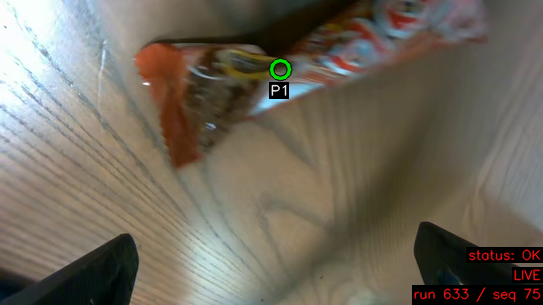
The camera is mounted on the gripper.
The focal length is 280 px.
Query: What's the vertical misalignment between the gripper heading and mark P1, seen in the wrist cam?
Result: Up: 2.2 in
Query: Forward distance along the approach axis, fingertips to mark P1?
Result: 1.8 in
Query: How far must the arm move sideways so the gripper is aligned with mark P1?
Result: Right: 0.2 in
